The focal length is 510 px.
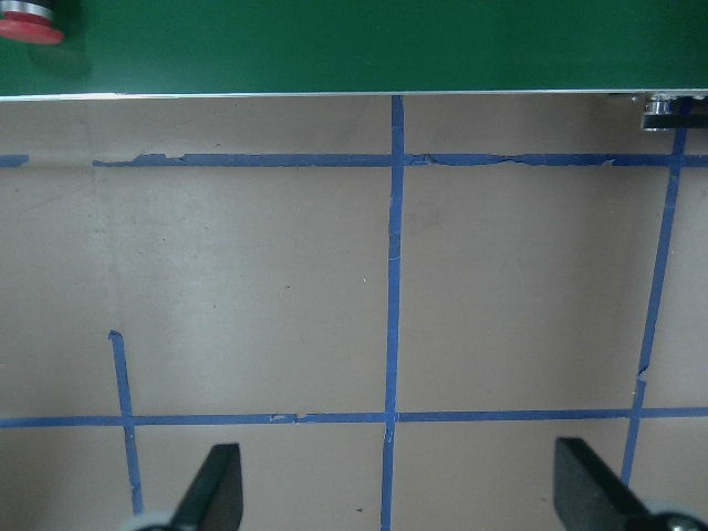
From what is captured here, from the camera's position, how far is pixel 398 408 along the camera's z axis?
1.593 ft

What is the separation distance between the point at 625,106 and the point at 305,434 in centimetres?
40.2

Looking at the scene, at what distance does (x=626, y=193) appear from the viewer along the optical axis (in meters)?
0.44

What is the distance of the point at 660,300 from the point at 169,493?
0.50 m

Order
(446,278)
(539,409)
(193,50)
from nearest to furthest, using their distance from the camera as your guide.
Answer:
(193,50), (446,278), (539,409)

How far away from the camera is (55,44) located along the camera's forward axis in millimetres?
333

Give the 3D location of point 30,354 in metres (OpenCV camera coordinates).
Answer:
(-0.292, 0.080, 0.460)

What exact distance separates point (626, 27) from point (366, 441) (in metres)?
0.40

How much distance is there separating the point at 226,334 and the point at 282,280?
2.85 inches

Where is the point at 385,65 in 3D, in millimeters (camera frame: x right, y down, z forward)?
(19, -132, 339)

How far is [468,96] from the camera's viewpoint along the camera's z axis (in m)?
0.41

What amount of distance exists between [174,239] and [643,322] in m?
0.42

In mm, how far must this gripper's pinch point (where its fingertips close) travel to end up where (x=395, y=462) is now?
367

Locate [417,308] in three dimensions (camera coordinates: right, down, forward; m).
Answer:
(0.055, 0.038, 0.460)

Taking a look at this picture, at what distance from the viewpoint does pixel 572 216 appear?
1.454 ft

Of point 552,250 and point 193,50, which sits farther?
point 552,250

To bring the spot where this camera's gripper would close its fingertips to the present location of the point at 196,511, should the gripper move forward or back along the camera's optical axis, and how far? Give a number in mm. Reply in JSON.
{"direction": "back", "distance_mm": 49}

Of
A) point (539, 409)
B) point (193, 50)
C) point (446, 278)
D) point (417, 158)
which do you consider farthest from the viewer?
point (539, 409)

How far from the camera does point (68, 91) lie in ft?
1.11

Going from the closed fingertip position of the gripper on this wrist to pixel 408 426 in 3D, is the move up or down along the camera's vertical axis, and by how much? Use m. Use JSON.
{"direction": "down", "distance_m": 0.096}

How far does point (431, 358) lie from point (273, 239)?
7.09 inches

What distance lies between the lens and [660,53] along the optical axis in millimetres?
343

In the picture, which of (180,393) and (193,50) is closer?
(193,50)

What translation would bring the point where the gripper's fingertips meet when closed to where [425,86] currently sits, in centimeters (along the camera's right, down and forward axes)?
(3.4, -17.6, 18.1)

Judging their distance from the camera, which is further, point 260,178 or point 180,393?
point 180,393

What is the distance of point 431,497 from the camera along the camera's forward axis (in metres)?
0.51

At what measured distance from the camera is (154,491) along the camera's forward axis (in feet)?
1.64
